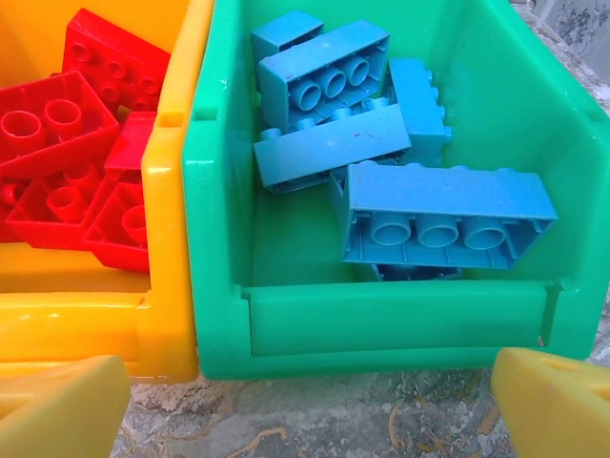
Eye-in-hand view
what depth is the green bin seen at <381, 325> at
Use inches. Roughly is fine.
Around 4 inches

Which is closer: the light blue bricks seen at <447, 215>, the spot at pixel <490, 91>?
The light blue bricks seen at <447, 215>

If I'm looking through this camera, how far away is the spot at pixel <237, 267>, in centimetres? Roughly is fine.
Around 11 centimetres

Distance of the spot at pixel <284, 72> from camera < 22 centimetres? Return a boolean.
True

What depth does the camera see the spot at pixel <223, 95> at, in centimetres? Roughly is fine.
Around 11 centimetres

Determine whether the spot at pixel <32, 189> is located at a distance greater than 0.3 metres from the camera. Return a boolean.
False

